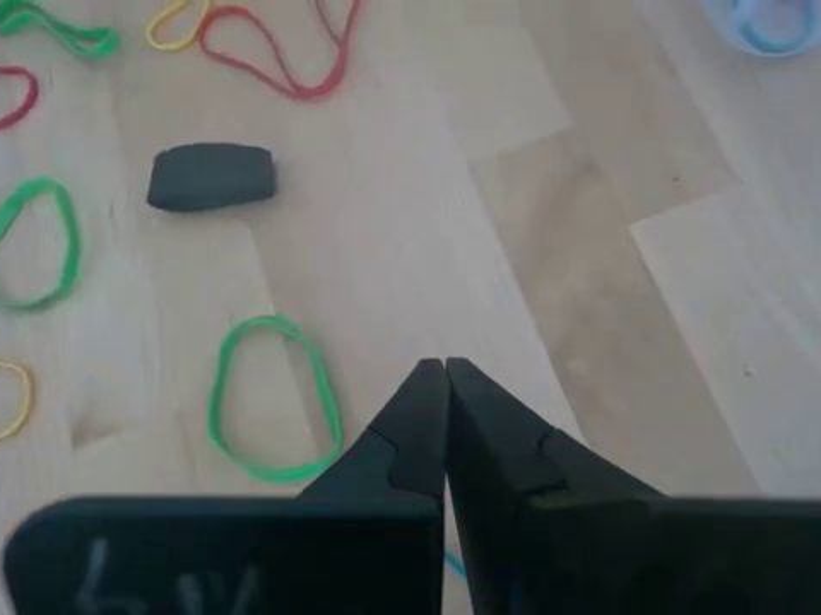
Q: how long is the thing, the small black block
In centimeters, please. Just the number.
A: 5
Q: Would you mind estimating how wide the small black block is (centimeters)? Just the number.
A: 3
